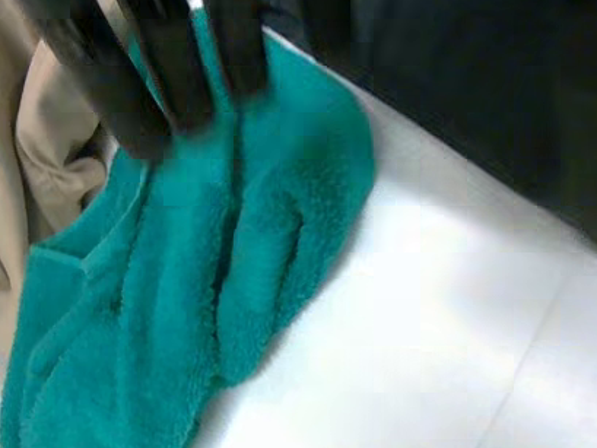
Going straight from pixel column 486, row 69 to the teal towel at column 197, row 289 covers 147 millimeters.
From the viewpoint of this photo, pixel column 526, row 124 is 172 millimeters away.
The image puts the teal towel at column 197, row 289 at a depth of 250 millimeters.
